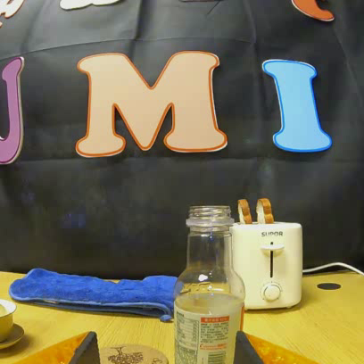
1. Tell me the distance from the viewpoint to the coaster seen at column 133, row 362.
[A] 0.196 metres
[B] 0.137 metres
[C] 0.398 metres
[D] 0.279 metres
D
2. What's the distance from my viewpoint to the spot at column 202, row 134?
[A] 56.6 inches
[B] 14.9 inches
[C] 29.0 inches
C
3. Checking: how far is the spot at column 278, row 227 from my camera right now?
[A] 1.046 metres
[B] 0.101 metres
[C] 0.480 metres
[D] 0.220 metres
C
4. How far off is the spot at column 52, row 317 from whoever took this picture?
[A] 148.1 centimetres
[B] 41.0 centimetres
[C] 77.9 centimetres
B
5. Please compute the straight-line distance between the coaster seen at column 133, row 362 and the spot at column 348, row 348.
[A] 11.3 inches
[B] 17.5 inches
A
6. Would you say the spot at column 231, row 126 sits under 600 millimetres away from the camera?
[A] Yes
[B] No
B
